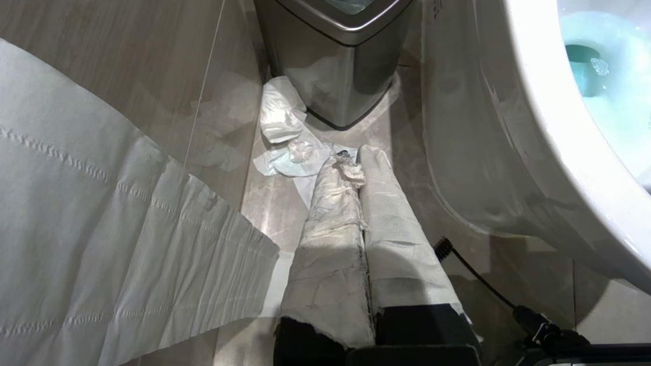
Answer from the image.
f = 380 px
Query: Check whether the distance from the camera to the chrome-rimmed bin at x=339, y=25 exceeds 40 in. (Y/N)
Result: N
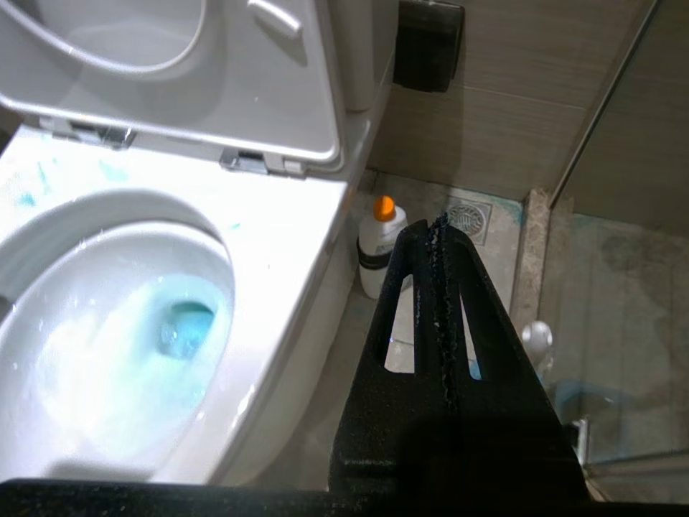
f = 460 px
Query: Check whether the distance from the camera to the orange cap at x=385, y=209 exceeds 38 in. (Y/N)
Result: N
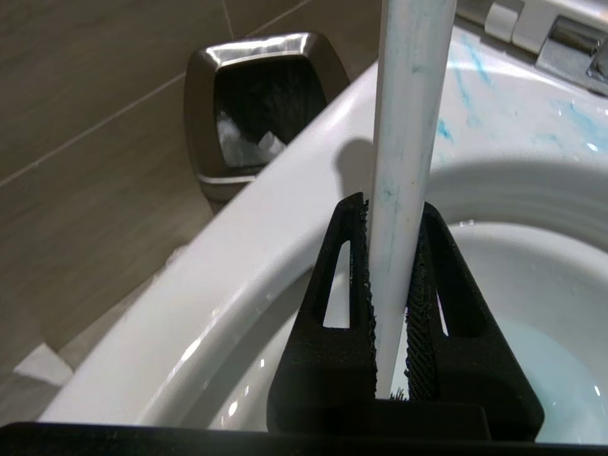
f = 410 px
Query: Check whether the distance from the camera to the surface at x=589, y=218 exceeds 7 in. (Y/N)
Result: Y
